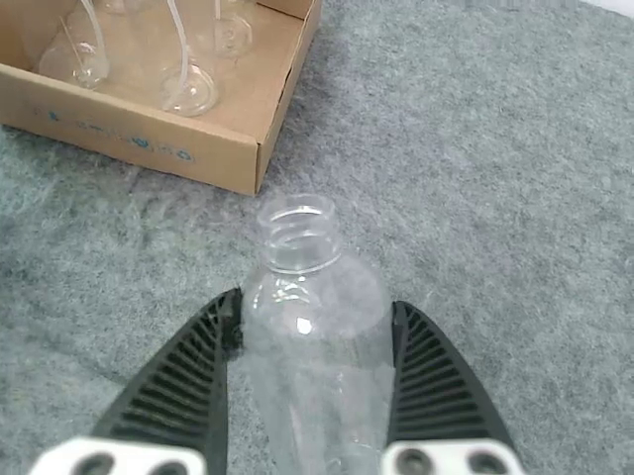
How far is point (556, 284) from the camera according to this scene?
0.882ft

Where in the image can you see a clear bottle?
[302, 298]

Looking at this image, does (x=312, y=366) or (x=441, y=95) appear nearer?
(x=312, y=366)

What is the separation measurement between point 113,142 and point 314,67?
0.14 m

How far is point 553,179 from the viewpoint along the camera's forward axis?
0.30 metres

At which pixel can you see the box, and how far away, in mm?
(149, 139), 225 mm

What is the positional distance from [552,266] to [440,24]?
20.4 centimetres

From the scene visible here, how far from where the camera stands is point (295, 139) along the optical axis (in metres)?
0.28

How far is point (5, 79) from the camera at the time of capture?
8.22 inches

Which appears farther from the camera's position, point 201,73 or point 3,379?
point 201,73

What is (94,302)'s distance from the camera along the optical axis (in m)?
0.22

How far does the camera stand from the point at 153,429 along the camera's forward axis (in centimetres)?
8.3

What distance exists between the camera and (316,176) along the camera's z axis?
273 millimetres

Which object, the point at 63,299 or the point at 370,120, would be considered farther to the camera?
the point at 370,120

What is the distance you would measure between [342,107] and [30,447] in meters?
0.25

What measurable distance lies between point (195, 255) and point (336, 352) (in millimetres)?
135

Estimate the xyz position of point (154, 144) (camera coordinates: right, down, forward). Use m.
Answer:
(-0.088, -0.048, 0.229)

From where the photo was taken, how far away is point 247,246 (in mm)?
247

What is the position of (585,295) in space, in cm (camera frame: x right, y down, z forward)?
(15.6, 3.4, 26.9)
